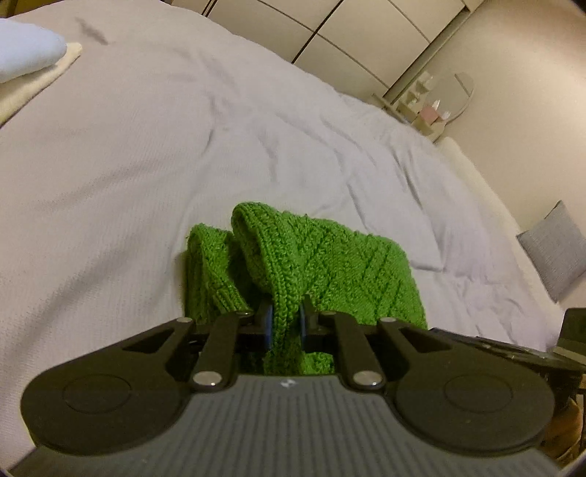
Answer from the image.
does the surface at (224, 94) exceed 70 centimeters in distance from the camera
no

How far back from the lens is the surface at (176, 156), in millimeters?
approx. 267 millimeters

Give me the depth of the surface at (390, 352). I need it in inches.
approx. 3 inches

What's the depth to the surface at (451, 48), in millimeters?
approx. 1690 millimeters

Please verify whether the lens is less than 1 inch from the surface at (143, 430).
no

